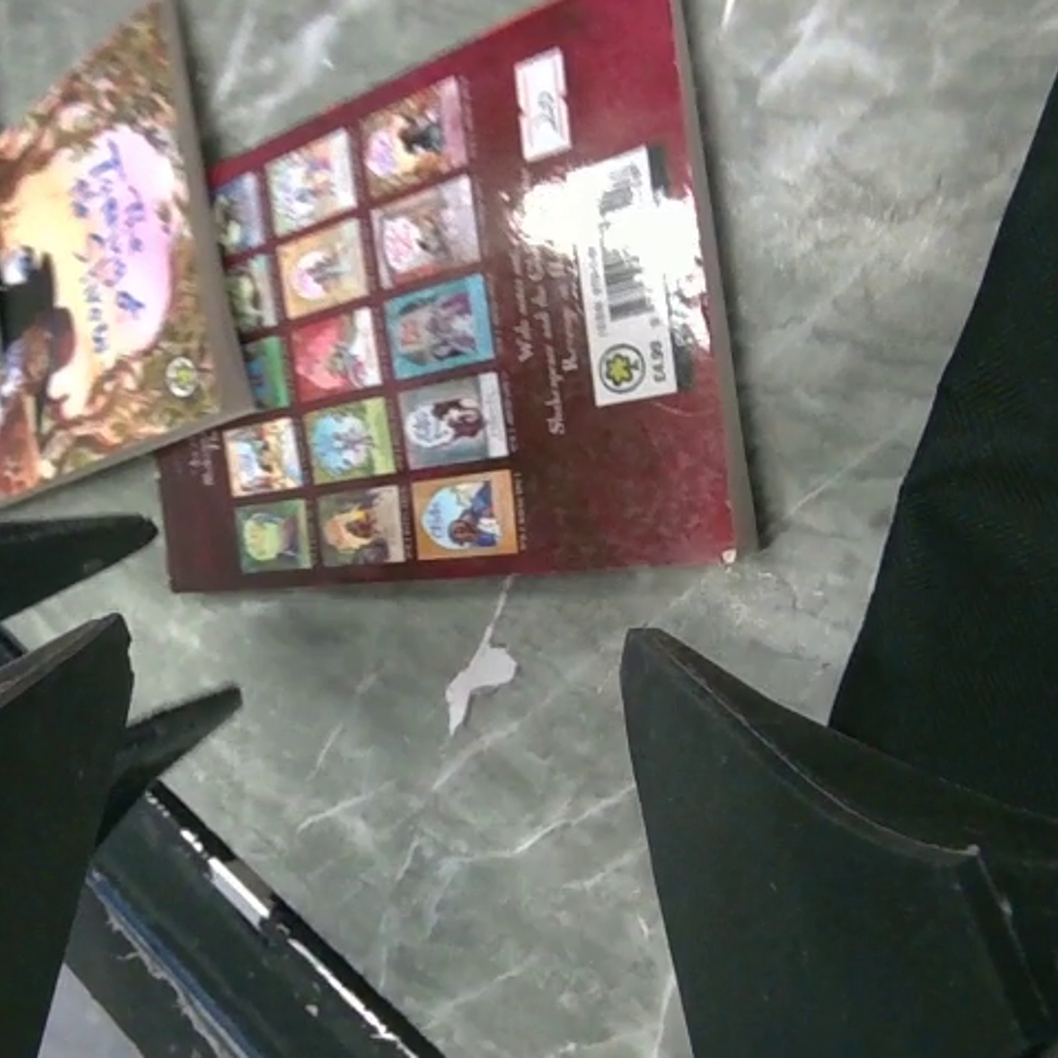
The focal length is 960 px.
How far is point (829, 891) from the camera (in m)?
0.075
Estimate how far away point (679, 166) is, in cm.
19.9
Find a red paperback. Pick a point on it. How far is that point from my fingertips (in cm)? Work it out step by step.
Where the fingertips would meet: pixel (372, 645), depth ~ 14.9 cm
Red paperback: pixel (492, 435), depth ~ 23.5 cm
Ahead = object depth - fingertip depth = 23.5 - 14.9 = 8.6 cm
Right of the fingertips ~ 2.6 cm
Down from the fingertips ~ -4.1 cm
Distance = sqrt(ahead**2 + right**2 + down**2) = sqrt(8.6**2 + 2.6**2 + (-4.1)**2) = 9.9 cm
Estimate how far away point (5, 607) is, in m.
0.242
